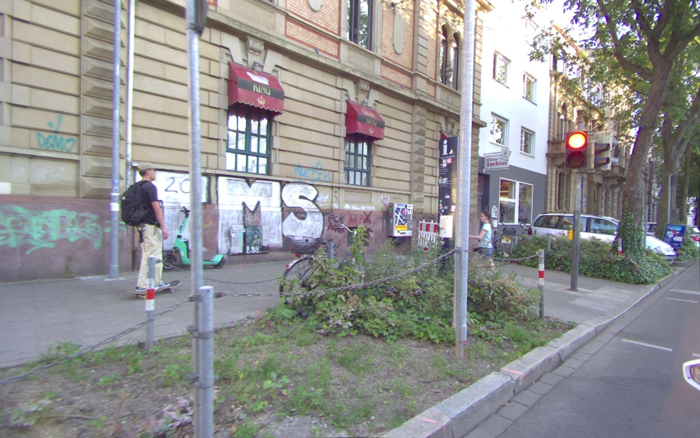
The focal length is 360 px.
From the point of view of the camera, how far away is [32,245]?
568cm

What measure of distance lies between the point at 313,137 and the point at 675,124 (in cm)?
1532

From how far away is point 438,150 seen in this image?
7018 mm

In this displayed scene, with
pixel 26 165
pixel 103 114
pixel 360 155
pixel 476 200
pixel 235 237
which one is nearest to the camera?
pixel 26 165

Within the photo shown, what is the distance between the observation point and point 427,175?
13.2 metres

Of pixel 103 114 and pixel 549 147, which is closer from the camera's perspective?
pixel 103 114

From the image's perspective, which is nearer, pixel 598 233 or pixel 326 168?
pixel 326 168

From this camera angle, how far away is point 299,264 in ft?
15.5

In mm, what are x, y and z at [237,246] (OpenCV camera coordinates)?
(-2608, 529, 8111)

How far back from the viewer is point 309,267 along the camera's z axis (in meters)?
4.74

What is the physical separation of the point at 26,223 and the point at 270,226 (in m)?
4.39

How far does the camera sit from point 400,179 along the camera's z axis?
1218cm

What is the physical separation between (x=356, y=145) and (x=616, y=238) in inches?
303

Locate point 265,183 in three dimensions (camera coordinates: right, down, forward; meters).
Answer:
(-2.11, -0.89, 8.66)

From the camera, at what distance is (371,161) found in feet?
36.6

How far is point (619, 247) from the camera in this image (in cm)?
989

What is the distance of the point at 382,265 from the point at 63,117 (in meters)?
5.80

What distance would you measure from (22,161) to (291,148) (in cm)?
513

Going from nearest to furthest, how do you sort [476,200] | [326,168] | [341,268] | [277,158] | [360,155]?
[341,268]
[277,158]
[326,168]
[360,155]
[476,200]

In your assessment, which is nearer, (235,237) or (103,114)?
(103,114)

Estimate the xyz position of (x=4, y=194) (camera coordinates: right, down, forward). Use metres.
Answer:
(-5.30, -0.40, 5.47)

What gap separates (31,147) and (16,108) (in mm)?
585

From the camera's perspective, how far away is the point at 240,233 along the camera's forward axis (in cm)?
814
